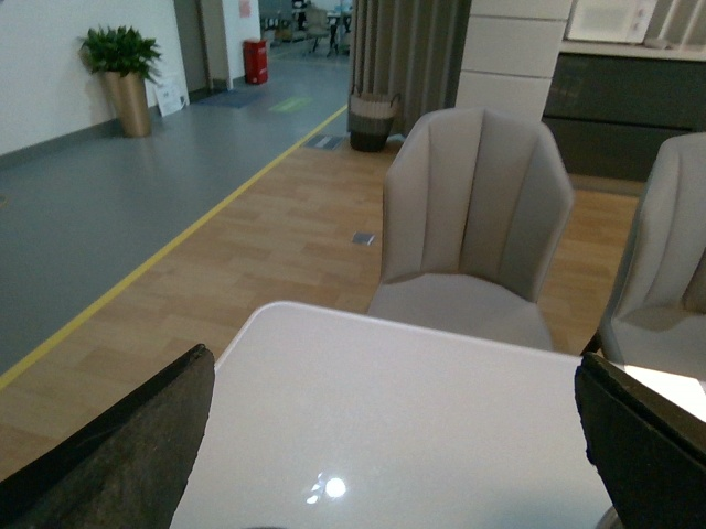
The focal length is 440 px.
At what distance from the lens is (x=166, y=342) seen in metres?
1.72

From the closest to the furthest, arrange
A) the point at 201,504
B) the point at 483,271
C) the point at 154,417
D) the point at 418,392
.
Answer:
the point at 154,417
the point at 201,504
the point at 418,392
the point at 483,271

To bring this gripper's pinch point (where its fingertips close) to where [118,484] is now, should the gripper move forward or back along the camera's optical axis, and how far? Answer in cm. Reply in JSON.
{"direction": "back", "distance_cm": 3.5}

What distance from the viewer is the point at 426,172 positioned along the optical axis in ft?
3.97

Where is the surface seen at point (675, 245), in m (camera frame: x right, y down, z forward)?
(0.816, -0.065, 1.102)

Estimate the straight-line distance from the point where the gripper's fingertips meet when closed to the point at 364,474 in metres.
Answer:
0.41

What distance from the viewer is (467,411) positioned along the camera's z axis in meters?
0.53

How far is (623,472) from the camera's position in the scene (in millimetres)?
84

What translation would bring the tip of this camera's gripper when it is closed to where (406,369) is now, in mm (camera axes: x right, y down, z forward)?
(63, 111, 489)

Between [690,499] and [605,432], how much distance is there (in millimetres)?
19

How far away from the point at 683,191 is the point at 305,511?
1.14 metres

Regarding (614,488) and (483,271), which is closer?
(614,488)

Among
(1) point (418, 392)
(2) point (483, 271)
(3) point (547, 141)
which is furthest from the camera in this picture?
(2) point (483, 271)

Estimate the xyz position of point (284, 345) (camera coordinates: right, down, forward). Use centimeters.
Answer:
(-9.6, 10.5, 62.0)

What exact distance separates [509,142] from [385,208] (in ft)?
1.22

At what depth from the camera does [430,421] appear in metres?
0.52

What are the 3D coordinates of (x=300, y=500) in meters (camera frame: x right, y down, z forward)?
(-0.051, 0.228, 0.434)

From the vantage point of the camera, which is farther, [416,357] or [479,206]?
[479,206]

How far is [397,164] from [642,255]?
65.0 centimetres

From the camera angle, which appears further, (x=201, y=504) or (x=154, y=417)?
(x=201, y=504)

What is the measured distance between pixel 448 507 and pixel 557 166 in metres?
0.93

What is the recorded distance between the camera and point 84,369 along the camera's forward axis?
1.58 meters

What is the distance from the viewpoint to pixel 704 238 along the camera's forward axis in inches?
43.52

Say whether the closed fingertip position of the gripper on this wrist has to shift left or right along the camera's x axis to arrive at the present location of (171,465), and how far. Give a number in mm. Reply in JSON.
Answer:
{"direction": "left", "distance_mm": 43}

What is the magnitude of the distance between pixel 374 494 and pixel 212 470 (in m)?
0.17

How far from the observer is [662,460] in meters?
0.07

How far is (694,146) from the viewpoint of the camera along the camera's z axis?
1.07 m
